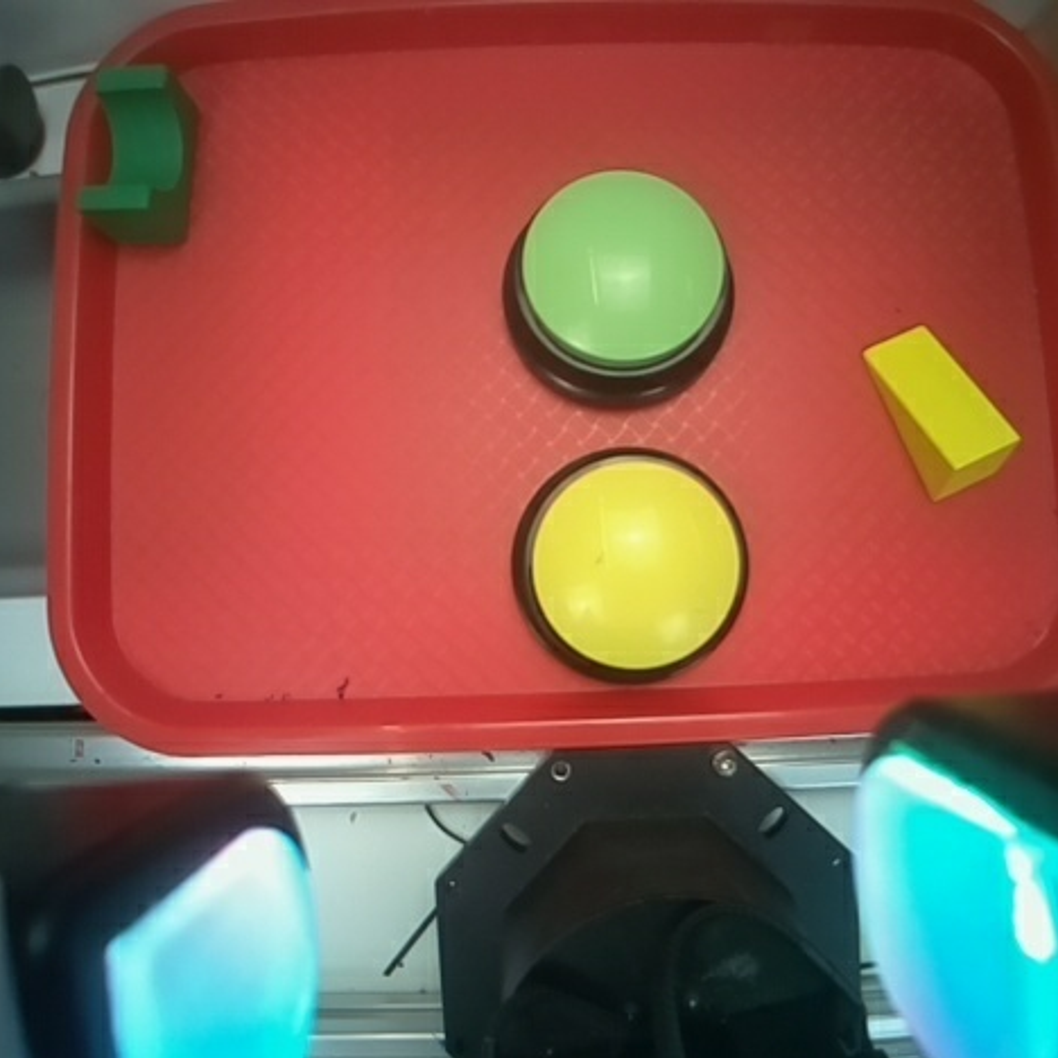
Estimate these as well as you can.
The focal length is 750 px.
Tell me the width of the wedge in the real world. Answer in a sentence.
The wedge is approximately 34 mm in width.
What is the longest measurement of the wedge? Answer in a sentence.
The true length of the wedge, not its pixel size, is 67 mm.
